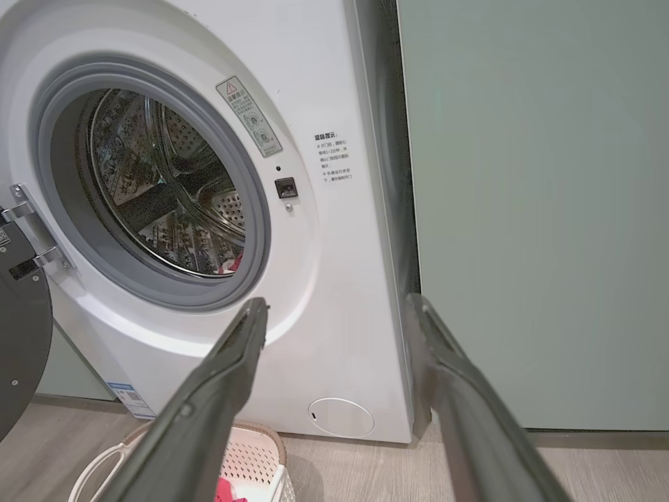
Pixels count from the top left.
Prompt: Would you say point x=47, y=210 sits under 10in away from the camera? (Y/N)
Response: N

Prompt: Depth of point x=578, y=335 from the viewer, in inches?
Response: Approximately 15.6in.

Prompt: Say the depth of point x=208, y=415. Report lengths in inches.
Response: Around 2.5in.

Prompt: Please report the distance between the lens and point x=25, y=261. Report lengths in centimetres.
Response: Maybe 47.5cm.

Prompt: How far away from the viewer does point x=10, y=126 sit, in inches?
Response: It's about 16.3in away.

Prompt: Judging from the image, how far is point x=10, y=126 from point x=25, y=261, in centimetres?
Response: 18.8cm

